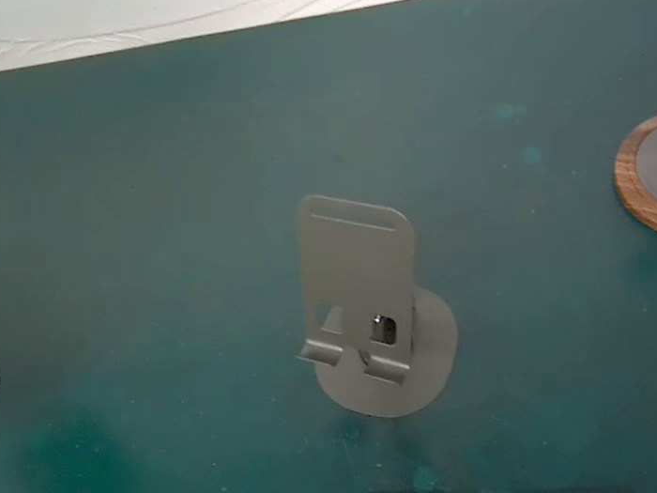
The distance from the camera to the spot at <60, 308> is 44.5cm.
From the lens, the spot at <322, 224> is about 29.3cm away.
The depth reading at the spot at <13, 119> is 58.0cm.
